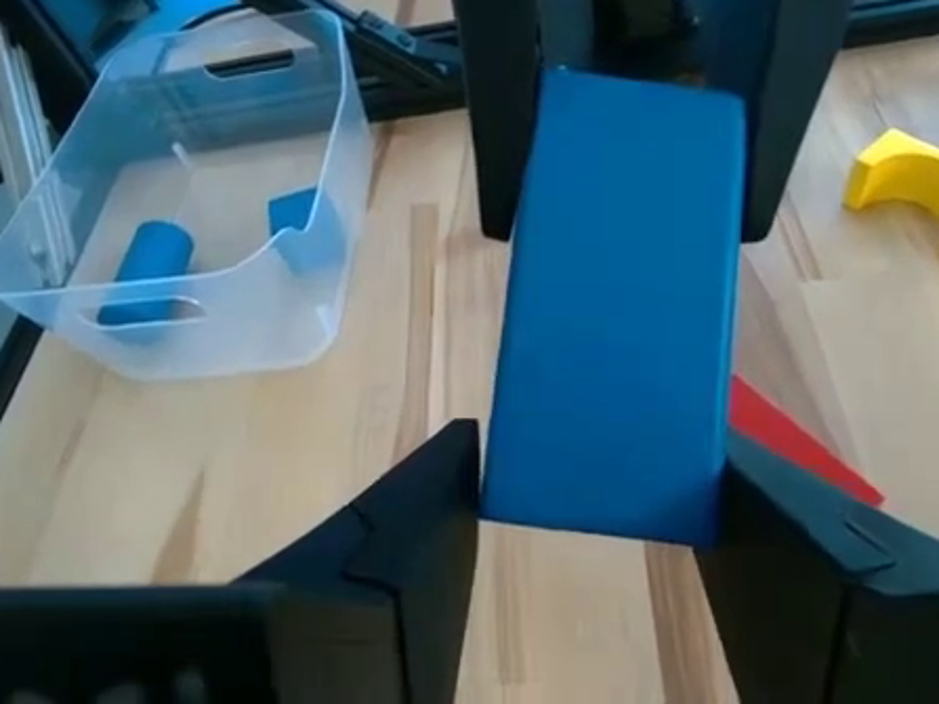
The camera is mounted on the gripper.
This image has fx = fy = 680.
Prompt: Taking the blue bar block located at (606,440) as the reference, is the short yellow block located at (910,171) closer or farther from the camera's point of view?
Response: farther

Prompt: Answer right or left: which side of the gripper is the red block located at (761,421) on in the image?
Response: right

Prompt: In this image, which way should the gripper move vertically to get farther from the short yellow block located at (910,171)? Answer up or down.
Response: down

